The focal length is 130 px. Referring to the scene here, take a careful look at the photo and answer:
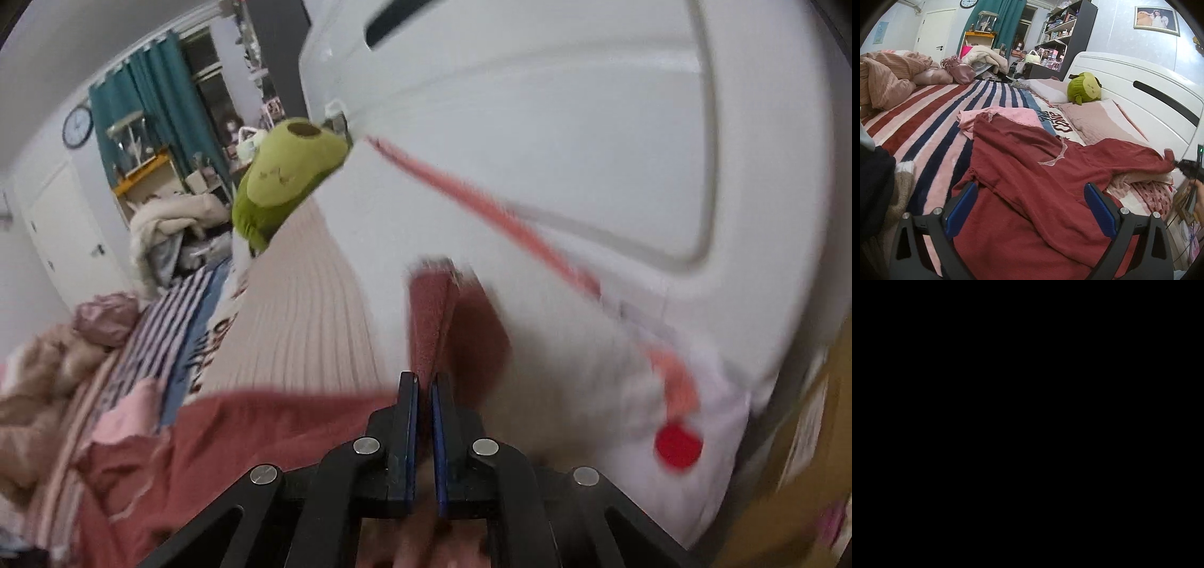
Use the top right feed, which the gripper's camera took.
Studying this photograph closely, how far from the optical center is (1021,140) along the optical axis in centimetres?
36.2

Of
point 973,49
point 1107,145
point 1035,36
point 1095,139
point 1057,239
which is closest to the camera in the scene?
point 1057,239

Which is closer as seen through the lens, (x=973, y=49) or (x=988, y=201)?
(x=988, y=201)

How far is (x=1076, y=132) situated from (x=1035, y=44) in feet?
9.341

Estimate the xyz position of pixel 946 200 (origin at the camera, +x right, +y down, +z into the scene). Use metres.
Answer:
(-0.133, 0.086, 0.164)

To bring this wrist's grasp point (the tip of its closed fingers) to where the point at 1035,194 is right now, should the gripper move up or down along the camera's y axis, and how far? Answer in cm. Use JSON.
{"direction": "down", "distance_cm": 4.6}

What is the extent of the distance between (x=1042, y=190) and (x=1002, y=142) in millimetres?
138

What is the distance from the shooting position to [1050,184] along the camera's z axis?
0.242m

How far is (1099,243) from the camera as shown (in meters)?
0.142

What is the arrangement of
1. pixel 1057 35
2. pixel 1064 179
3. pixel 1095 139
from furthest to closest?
1. pixel 1057 35
2. pixel 1095 139
3. pixel 1064 179

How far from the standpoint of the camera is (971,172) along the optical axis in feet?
0.672

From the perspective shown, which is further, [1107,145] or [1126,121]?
[1126,121]

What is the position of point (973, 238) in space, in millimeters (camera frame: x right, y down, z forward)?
(-73, 120, 127)

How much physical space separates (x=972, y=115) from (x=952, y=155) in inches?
5.69

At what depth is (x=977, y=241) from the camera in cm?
12.5

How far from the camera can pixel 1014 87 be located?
1.095 m

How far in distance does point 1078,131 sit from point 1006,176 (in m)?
0.447

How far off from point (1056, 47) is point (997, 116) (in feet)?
6.952

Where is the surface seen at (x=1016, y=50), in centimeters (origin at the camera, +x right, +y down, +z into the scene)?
(-30.0, -208.8, 233.5)

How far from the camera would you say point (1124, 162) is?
0.290 metres

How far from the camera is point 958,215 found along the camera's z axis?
68mm

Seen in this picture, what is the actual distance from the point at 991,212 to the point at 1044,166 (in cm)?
16.2

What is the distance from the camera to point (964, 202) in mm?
81

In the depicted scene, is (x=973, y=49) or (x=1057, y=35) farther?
(x=1057, y=35)

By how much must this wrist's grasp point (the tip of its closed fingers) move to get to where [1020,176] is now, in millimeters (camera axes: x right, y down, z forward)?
(-19, 23, 108)

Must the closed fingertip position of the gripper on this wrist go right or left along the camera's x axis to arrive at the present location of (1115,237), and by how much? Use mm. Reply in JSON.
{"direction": "right", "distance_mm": 46}

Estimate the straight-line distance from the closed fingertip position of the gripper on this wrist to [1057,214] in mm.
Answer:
98
